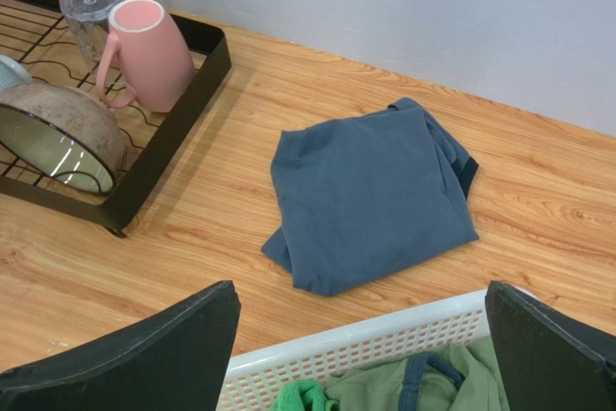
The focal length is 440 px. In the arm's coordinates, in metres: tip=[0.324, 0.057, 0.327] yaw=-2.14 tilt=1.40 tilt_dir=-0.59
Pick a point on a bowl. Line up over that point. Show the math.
Bowl: pixel (54, 127)
Spot straight below the gripper: (335, 405)
Offset right in the image ~ -0.261 m
Offset up in the image ~ 0.220 m
Image right, in the arm's axes = (cos(yaw), sin(yaw)) = (cos(-2.14), sin(-2.14)) = (-0.539, -0.842)
Image up, in the arm's axes = (-sin(yaw), cos(yaw)) = (0.842, -0.539)
Move = offset right * image right + offset up * image up = -0.261 * (-0.539, -0.842) + 0.220 * (0.842, -0.539) = (0.326, 0.101) m
New position = tip + move = (0.324, 0.057) + (0.326, 0.101) = (0.650, 0.158) m
Length of the move = sqrt(0.326**2 + 0.101**2) = 0.341 m
Lined up already (within 0.02 m)? 0.341 >= 0.02, so no
